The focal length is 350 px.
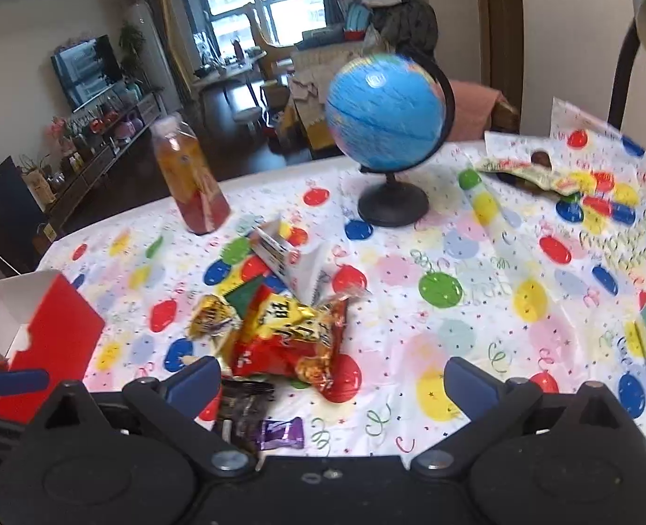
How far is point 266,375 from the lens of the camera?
315 mm

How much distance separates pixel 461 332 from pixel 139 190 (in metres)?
2.79

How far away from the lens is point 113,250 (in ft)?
1.80

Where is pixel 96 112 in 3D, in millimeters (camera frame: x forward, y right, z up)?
(2935, -2446, 1650)

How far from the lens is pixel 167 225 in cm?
55.5

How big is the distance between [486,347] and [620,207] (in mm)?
300

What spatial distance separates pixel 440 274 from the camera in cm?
36.3

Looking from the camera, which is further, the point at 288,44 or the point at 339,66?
the point at 288,44

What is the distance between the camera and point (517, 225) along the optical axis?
37.4 cm

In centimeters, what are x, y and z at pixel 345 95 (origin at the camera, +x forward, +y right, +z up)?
(33.1, 2.2, 17.2)

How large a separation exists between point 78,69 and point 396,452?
4.16 m

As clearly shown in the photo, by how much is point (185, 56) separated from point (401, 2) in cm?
358.5

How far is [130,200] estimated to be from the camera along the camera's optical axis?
240.3 cm

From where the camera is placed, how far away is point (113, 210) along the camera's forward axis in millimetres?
2360

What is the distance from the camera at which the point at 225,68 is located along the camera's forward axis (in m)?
3.08

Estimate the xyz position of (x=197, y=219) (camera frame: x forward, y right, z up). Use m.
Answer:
(0.490, -0.185, 0.064)

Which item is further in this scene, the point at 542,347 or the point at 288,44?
the point at 288,44

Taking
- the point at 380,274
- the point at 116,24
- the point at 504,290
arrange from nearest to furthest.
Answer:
the point at 504,290, the point at 380,274, the point at 116,24

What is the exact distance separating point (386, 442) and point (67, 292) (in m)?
0.40

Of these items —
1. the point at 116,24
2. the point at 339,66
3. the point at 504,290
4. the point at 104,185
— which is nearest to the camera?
the point at 504,290

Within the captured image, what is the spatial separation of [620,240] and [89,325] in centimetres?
69.7

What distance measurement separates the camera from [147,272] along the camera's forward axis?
47.4 cm

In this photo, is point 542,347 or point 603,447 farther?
point 542,347
